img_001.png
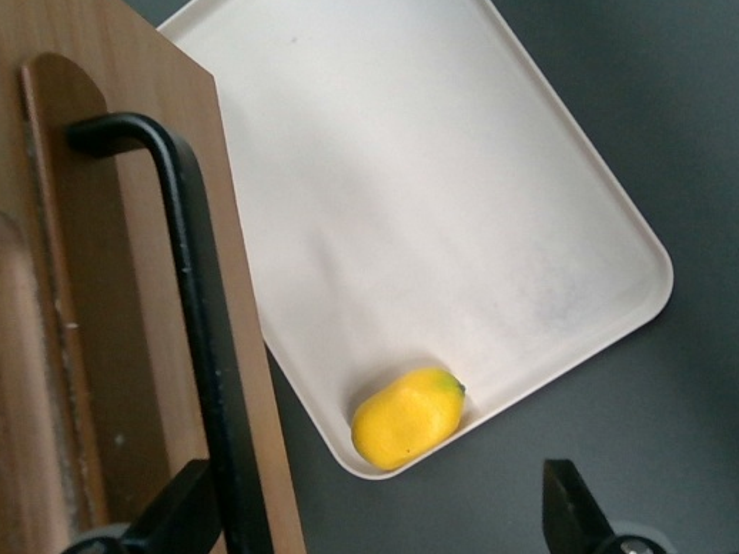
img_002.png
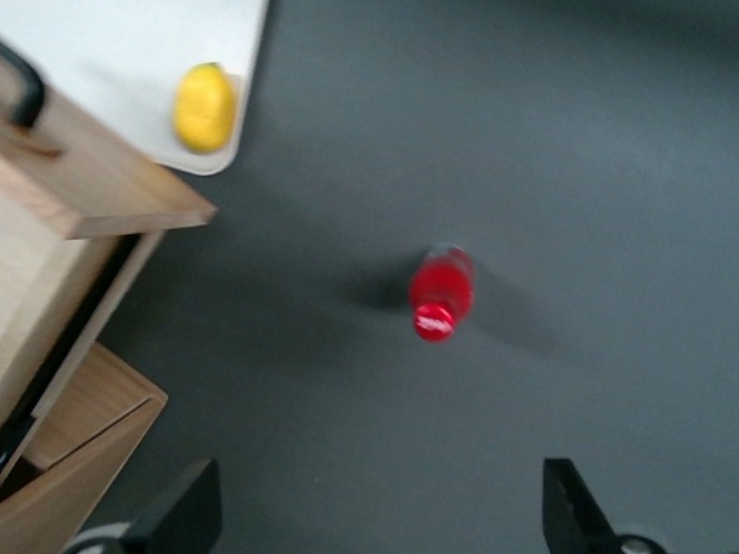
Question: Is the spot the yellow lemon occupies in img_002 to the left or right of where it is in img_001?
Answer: Left.

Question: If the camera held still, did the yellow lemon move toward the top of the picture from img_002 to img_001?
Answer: No.

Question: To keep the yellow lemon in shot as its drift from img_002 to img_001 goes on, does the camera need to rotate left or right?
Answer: Right.

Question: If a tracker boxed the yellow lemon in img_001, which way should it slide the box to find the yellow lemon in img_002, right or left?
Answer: Left.

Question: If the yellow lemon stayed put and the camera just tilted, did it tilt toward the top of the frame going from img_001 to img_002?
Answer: No.

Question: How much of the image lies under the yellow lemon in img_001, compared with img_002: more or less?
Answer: Less.

